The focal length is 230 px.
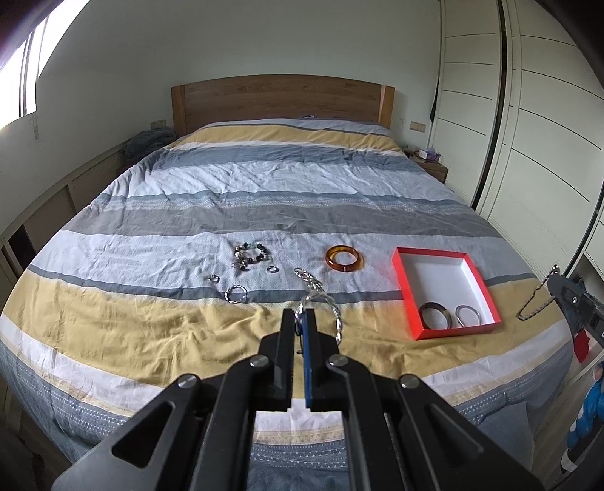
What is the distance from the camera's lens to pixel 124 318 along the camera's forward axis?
1.059 ft

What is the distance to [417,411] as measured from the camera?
50 mm

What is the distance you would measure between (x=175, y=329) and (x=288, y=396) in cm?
33.5

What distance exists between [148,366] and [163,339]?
0.180 ft

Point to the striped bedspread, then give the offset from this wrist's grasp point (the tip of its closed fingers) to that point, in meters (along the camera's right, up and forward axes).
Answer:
(264, 189), offset (-0.115, 0.252, 0.621)

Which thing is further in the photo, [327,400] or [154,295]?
[154,295]

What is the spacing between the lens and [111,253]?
451mm

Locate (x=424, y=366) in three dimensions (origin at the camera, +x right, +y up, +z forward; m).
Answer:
(0.197, -0.177, 0.297)

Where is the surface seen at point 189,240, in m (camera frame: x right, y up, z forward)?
(-0.263, 0.034, 0.514)

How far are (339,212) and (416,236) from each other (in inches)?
8.95

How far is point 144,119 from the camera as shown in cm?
148.8

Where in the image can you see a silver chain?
(308, 280)

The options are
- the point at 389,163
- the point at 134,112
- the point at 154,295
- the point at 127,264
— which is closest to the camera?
the point at 154,295

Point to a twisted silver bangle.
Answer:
[337,318]

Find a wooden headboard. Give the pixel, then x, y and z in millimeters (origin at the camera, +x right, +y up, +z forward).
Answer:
[281,100], at (-137, 1212, 1539)

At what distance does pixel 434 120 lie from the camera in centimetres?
166.2

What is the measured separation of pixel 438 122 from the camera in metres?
1.615

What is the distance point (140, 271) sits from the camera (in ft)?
1.375

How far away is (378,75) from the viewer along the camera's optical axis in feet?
4.740

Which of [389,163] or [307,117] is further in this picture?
[307,117]

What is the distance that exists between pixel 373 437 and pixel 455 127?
218.5 centimetres

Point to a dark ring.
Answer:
(435, 315)

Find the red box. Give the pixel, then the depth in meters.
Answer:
(406, 287), 0.392 meters
